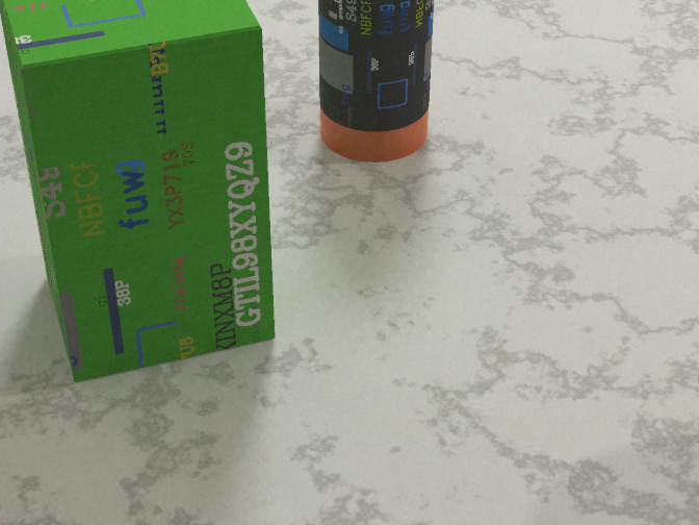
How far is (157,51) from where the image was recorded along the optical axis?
0.396 m

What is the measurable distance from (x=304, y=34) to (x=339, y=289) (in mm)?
183

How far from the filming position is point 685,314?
492 mm

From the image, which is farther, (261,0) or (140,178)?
(261,0)

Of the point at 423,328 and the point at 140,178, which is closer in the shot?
the point at 140,178

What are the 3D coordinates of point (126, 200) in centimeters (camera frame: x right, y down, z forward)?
(-6.9, -1.9, 42.4)

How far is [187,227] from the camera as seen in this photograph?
1.438 ft

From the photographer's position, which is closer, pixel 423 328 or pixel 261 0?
pixel 423 328

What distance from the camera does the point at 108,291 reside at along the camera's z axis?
1.455 feet

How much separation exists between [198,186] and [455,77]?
0.705ft

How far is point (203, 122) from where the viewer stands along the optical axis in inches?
16.37

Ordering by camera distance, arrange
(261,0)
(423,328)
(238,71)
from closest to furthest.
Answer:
(238,71) → (423,328) → (261,0)

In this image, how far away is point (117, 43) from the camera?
39.5 centimetres

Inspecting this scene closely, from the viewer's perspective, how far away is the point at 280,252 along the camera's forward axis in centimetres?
51.8

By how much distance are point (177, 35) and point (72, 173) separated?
53mm

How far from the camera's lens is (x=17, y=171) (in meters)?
0.558

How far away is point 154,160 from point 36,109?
4.1cm

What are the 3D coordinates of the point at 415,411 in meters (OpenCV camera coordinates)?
(0.022, 0.049, 0.454)

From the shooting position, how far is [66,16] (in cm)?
40.7

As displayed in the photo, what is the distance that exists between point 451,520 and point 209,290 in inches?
4.35

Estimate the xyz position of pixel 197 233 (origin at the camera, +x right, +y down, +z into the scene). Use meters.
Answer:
(-0.049, -0.009, 0.441)

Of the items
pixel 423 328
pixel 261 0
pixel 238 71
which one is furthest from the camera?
pixel 261 0

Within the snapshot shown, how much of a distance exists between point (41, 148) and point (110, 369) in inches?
3.67
